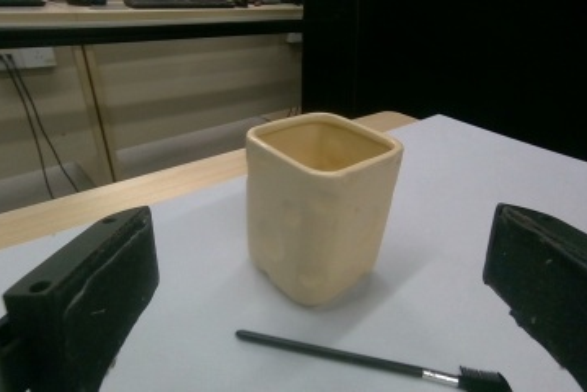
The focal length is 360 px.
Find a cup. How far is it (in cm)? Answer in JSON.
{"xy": [320, 204], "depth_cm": 19.6}
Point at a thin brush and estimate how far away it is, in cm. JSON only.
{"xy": [364, 360], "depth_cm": 21.3}
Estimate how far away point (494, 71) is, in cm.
98.5
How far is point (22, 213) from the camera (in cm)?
35.8
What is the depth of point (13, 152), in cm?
113.4
